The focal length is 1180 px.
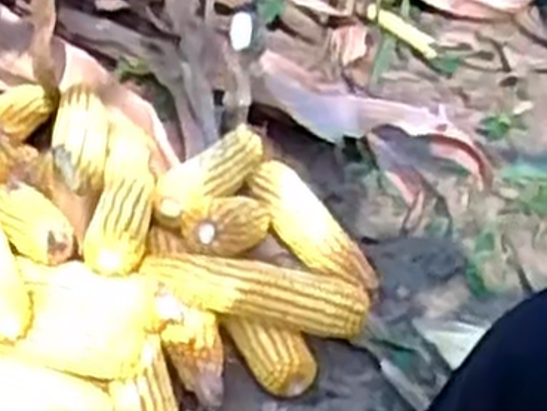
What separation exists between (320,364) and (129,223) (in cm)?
22.8

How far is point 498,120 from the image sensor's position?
140.6cm

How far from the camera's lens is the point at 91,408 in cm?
95.7

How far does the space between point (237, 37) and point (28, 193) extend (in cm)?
31.3

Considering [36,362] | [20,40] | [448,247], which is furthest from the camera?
[20,40]

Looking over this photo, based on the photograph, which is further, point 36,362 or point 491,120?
point 491,120

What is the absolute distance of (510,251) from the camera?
1.222m

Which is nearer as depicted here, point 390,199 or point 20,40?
point 390,199

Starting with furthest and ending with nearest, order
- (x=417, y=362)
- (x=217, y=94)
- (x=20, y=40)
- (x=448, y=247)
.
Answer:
1. (x=20, y=40)
2. (x=217, y=94)
3. (x=448, y=247)
4. (x=417, y=362)

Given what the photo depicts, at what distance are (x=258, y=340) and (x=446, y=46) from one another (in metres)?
0.644

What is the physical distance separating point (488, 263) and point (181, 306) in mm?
365

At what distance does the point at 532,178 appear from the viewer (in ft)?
4.334

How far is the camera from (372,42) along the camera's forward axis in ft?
4.993

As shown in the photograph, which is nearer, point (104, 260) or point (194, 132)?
point (104, 260)

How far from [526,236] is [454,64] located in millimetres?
348

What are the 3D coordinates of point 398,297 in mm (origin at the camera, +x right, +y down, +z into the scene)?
(119, 89, 1149)

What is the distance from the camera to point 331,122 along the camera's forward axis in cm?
126.6

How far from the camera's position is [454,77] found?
4.900 ft

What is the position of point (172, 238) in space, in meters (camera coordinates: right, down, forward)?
(-0.094, 0.030, 1.102)

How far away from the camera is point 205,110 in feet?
4.360

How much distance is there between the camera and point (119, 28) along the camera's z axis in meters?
1.462

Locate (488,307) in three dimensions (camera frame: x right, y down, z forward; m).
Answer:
(0.205, 0.099, 1.157)

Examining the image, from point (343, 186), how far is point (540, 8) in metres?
0.491
